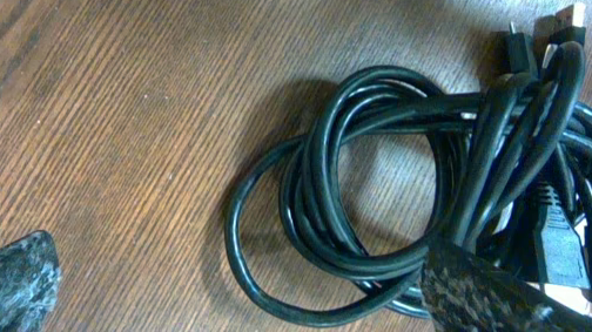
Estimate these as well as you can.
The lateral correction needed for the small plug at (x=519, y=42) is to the right.
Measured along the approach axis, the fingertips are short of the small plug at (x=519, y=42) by 4.1 inches.
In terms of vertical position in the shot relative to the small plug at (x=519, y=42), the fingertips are further down.
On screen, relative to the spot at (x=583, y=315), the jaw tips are higher.
